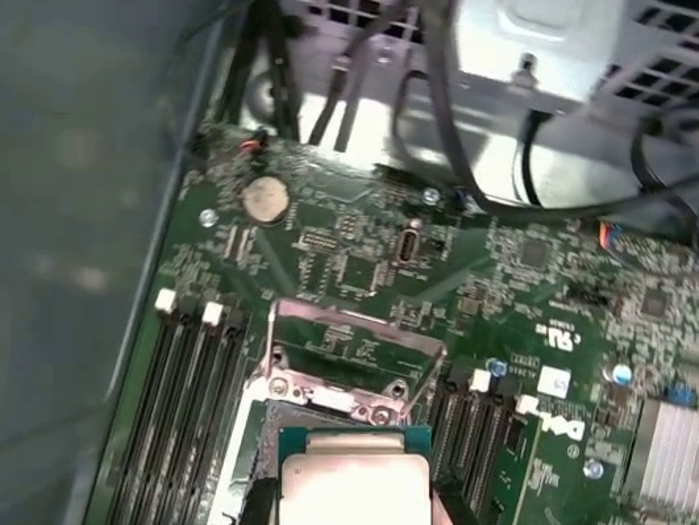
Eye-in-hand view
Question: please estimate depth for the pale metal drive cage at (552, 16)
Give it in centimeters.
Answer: 16.3 centimeters.

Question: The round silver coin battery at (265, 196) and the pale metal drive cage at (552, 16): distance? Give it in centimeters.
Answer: 12.8 centimeters.

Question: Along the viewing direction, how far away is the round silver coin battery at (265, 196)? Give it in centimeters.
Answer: 23.1 centimeters.

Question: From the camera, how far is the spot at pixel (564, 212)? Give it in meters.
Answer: 0.233 meters.

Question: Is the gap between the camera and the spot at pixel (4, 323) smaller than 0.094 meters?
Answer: No.

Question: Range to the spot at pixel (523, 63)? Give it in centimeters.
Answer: 16.2 centimeters.

